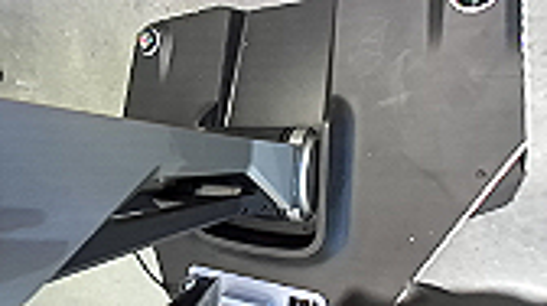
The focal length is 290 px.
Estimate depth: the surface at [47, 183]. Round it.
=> The camera is 0.12 metres from the surface at [47, 183].
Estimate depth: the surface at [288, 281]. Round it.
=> The camera is 0.40 metres from the surface at [288, 281].
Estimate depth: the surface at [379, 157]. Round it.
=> The camera is 0.38 metres from the surface at [379, 157].
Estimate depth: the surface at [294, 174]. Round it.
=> The camera is 0.34 metres from the surface at [294, 174].
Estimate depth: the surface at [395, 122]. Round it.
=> The camera is 0.38 metres from the surface at [395, 122].
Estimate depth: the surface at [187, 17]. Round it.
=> The camera is 0.56 metres from the surface at [187, 17].
